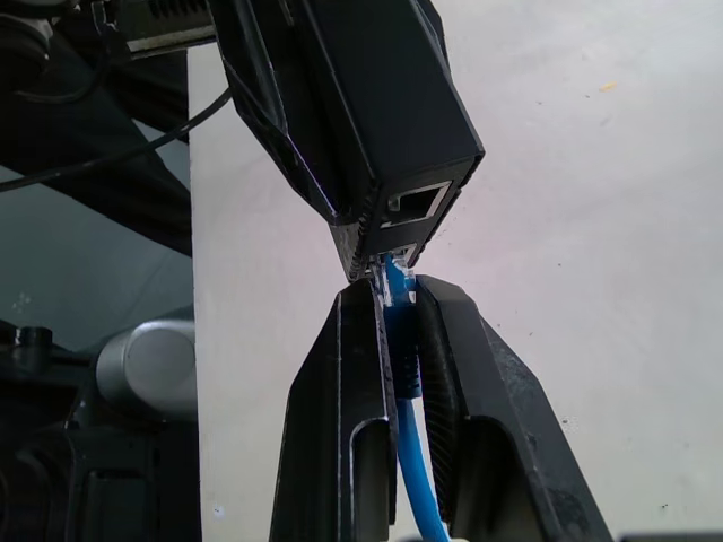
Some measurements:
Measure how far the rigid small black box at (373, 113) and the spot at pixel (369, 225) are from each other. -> Approximately 1.9 centimeters
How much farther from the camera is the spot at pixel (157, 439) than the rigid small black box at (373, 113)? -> Approximately 28.8 centimeters
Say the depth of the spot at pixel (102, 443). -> Approximately 32.2 centimeters
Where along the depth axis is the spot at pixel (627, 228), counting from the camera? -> Approximately 19.7 centimeters
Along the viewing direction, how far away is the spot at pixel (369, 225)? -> Approximately 7.8 centimeters
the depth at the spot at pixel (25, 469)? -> Approximately 29.1 centimeters
